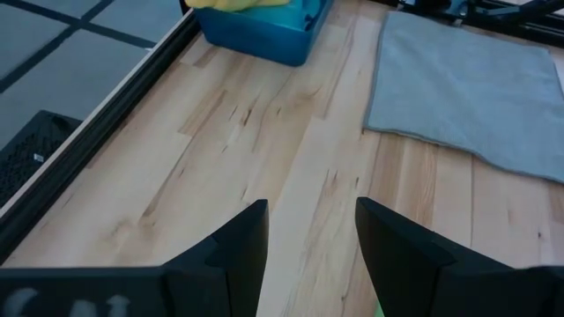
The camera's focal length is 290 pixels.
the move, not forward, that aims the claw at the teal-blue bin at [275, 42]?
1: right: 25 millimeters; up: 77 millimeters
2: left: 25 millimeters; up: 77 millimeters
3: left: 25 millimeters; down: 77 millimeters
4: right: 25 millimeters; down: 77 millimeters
2
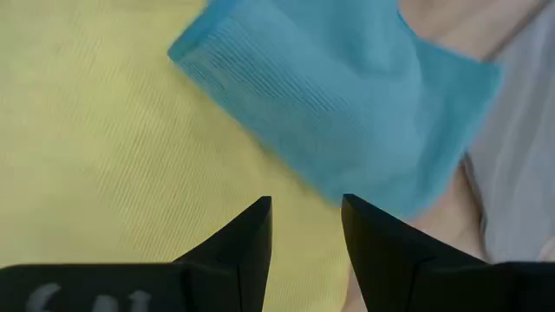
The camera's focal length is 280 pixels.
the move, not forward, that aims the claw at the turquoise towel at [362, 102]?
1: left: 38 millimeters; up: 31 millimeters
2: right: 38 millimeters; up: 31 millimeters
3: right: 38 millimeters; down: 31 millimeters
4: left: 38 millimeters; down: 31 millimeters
2
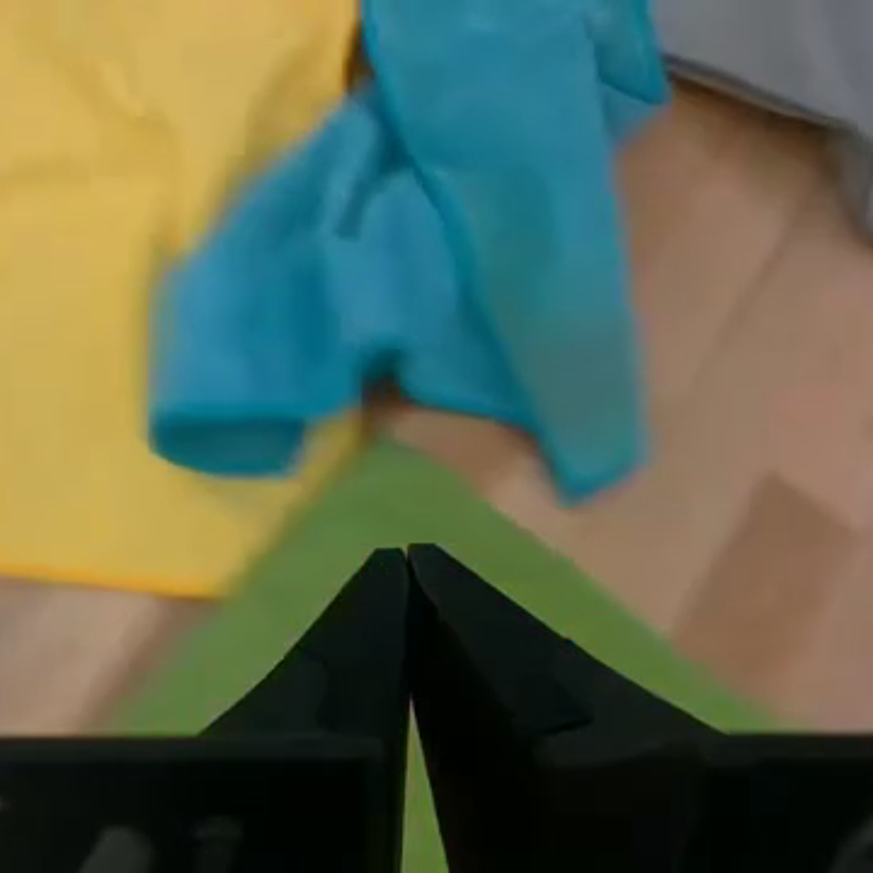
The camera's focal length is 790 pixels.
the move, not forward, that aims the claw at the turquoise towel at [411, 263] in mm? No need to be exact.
Right: 20 millimeters; up: 19 millimeters
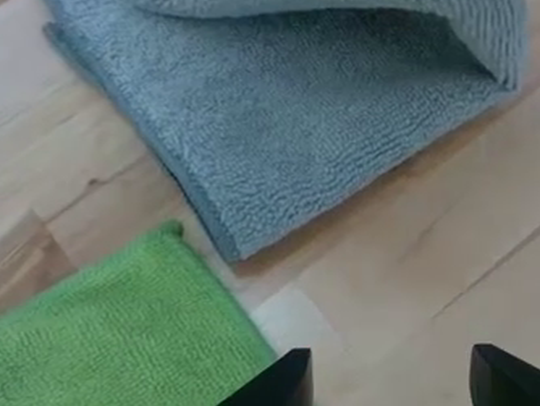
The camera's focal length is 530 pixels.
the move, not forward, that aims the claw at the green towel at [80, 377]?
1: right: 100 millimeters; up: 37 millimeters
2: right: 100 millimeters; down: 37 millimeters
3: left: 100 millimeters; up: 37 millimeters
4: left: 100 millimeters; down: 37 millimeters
4
